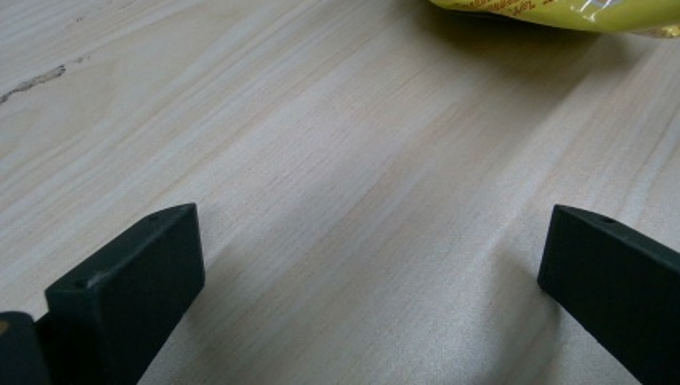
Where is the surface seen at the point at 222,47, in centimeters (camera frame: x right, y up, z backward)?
(-4.7, 5.9, -13.9)

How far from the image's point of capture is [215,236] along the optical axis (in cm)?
10.6

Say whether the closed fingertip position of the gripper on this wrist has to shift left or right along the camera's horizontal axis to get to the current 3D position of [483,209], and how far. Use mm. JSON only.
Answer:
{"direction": "right", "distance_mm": 36}

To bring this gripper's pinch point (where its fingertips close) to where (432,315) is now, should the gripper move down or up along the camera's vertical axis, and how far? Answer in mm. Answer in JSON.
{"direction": "down", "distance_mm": 26}

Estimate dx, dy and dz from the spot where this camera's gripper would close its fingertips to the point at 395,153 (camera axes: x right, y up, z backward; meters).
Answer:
(0.009, 0.021, -0.005)

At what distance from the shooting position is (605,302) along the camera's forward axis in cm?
7.0

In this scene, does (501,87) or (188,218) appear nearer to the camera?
(188,218)

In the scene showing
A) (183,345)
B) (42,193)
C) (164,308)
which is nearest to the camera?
(164,308)

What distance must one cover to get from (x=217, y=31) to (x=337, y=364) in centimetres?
13.4

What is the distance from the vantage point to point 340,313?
96mm

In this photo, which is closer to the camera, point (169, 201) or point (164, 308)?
point (164, 308)

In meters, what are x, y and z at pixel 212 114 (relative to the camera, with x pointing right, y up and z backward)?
(-0.046, 0.028, -0.126)

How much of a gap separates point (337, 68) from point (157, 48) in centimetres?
7.3

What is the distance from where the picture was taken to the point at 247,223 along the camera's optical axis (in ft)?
0.352

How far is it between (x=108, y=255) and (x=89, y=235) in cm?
5.9

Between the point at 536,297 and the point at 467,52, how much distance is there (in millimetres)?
96

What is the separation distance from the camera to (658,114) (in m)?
0.126

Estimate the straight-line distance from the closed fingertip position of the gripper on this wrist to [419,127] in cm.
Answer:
3.7

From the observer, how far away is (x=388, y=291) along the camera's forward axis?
0.323ft

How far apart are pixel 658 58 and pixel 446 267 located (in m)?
0.127

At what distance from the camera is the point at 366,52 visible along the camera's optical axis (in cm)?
13.9

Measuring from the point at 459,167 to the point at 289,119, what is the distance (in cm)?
6.1

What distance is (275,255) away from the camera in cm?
10.3

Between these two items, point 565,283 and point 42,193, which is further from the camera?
point 42,193

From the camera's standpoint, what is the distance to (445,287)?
0.099m

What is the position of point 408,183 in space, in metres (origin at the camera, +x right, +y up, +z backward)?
(0.022, 0.003, -0.113)

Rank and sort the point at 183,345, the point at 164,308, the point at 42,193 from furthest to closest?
the point at 42,193 > the point at 183,345 > the point at 164,308
